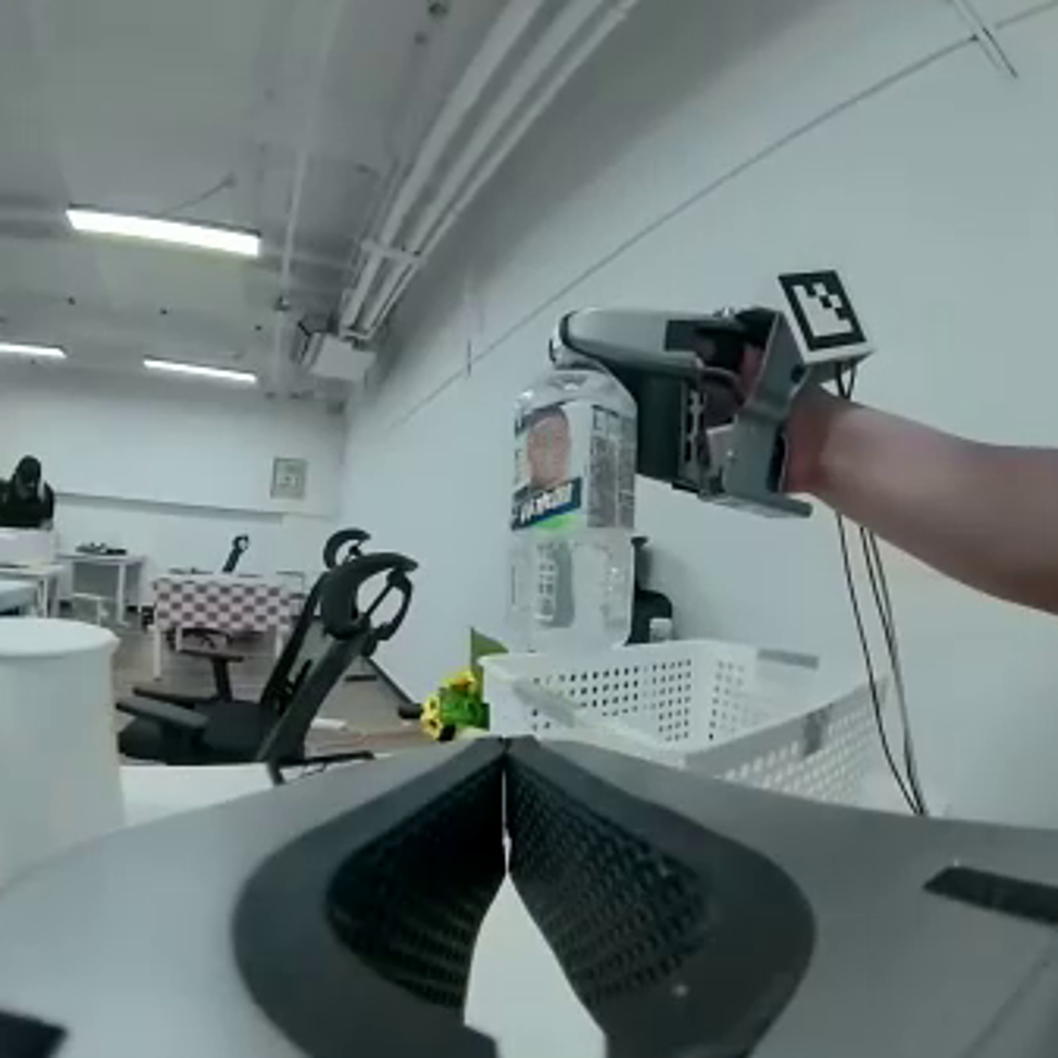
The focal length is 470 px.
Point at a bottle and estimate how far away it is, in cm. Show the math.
Position in the image: (576, 415)
Edge pixels: (513, 504), (632, 507)
Apparent size = sqrt((632 - 513)^2 + (507 - 504)^2) = 119 px
Real size ≈ 6.5 cm
Depth = focal length * real size / apparent size = 470 * 6.5 / 119 = 25.7 cm
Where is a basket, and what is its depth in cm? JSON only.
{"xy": [729, 711], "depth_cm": 54.8}
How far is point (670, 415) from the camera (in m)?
0.306
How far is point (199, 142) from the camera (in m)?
2.429
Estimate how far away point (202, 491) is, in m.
5.415
